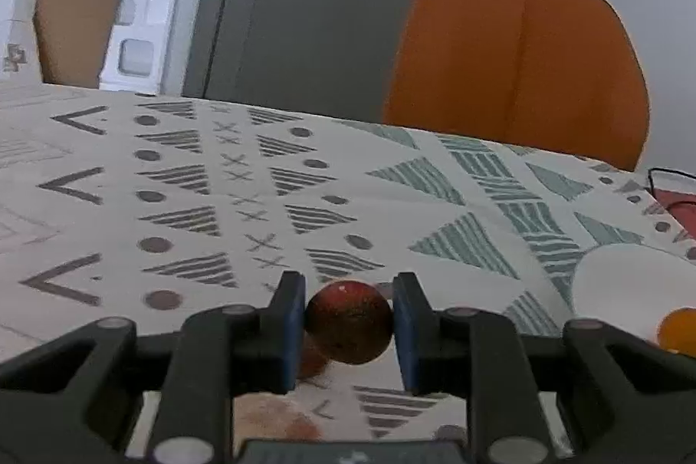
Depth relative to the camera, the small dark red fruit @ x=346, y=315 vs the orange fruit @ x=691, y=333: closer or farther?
closer
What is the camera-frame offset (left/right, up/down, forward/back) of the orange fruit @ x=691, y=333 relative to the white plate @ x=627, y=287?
right by 2.7 cm, down by 2.2 cm, back by 5.1 cm
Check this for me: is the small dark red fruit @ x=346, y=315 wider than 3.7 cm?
no
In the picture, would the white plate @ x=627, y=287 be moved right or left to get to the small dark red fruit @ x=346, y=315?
left
